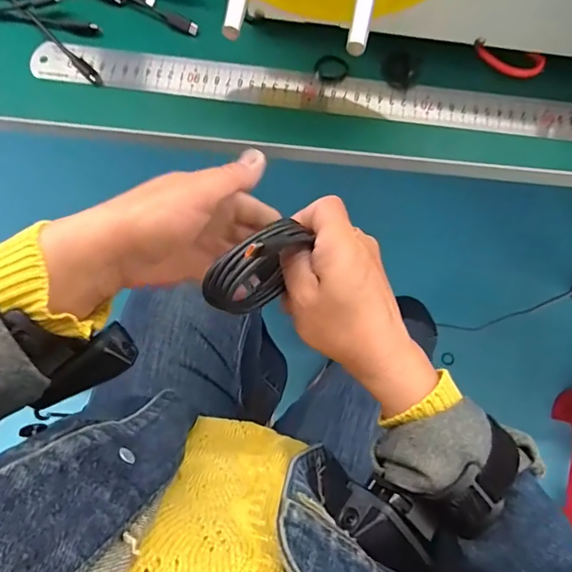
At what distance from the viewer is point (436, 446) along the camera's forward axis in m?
0.241

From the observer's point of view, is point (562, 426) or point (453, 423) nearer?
point (453, 423)

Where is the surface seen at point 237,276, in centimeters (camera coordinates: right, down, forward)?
(-2.6, -0.5, 24.1)

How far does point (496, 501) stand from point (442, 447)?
0.041m

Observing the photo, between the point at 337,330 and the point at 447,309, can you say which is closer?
the point at 337,330

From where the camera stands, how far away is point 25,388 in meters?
0.245

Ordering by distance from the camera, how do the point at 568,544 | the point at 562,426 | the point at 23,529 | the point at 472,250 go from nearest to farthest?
the point at 23,529 → the point at 568,544 → the point at 562,426 → the point at 472,250

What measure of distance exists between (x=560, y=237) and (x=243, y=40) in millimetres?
1015

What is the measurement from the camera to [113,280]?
10.27 inches

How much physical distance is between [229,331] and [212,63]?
0.272m

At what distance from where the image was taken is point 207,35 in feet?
1.297

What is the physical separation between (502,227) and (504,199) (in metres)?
0.074

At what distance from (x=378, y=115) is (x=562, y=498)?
0.932 metres

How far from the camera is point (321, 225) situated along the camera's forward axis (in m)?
0.261

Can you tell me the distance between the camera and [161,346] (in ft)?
1.519

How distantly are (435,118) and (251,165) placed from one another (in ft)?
0.647

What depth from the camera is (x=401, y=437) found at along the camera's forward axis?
0.823 ft

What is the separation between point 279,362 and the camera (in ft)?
2.506

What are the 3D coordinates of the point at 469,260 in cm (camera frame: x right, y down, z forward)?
(50.7, -6.9, 123.2)

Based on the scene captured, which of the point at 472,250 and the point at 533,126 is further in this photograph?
the point at 472,250

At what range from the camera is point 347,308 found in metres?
0.249

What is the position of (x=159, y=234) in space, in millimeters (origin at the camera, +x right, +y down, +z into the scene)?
(-69, -28, 242)

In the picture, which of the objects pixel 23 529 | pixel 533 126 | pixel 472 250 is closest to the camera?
pixel 23 529
